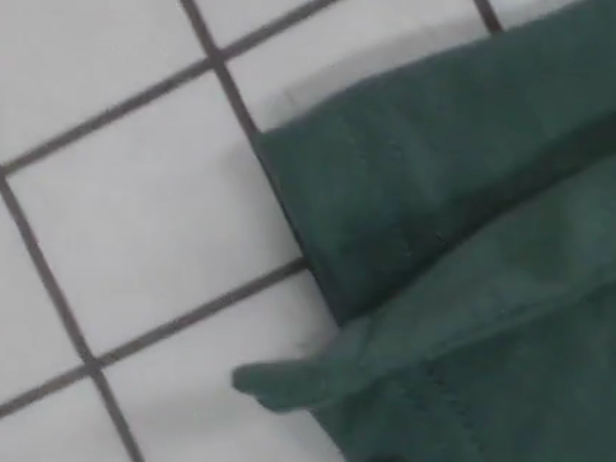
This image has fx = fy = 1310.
Is pixel (238, 6) less than 17 centimeters away from where the picture was taken?
No.
If I drew a straight line from pixel (420, 39) to pixel (555, 148), how long would it be?
~3.0 centimeters.
What distance is pixel (490, 323) from the camera at?
~22.1 centimeters.
From the camera, how far is pixel (555, 148)?
~21.8 centimeters.
Checking: how far is pixel (420, 39) from my camera right now?
~22.5 centimeters.
Report the depth value at pixel (241, 218).
~24.0 centimeters.
